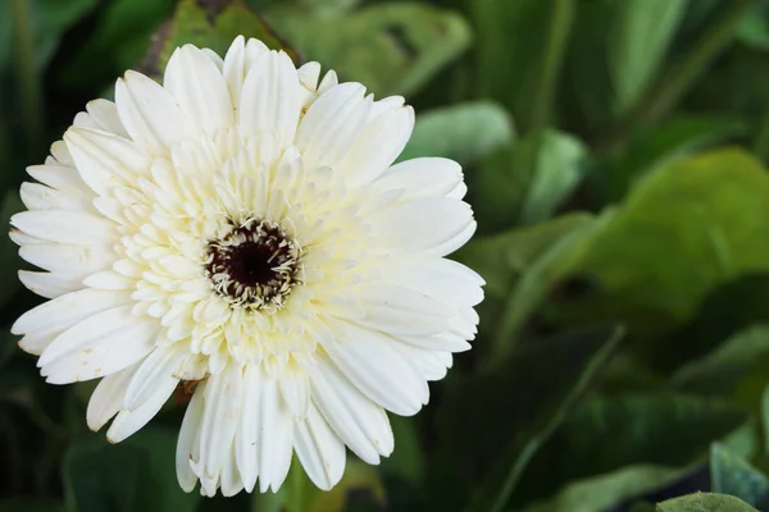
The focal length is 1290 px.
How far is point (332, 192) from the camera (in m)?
0.260
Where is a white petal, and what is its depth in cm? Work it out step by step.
Position in the image: (249, 428)
Edge pixels: (246, 489), (253, 365)
Apparent size = sqrt((253 - 246)^2 + (489 - 365)^2) = 124 px
True size: about 2.5 cm
Depth = focal length * true size / apparent size = 1290 * 2.5 / 124 = 26.0 cm
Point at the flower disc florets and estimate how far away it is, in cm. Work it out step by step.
Position in the image: (254, 265)
Edge pixels: (208, 256), (297, 273)
Apparent size = sqrt((297 - 208)^2 + (273 - 256)^2) = 91 px
True size: about 1.9 cm
Depth = focal length * true size / apparent size = 1290 * 1.9 / 91 = 26.9 cm
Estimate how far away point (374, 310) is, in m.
0.260
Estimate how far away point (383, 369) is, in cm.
25.7
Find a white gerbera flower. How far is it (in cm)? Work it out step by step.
Position in the image: (246, 264)
Edge pixels: (31, 172), (465, 348)
Apparent size = sqrt((465 - 31)^2 + (348 - 172)^2) = 468 px
True size: about 9.5 cm
Depth = focal length * true size / apparent size = 1290 * 9.5 / 468 = 26.2 cm
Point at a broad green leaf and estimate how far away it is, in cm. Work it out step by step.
Position in the image: (631, 437)
Edge pixels: (531, 465), (746, 414)
Apparent size = sqrt((746 - 531)^2 + (465 - 414)^2) = 221 px
True size: about 6.5 cm
Depth = focal length * true size / apparent size = 1290 * 6.5 / 221 = 37.9 cm
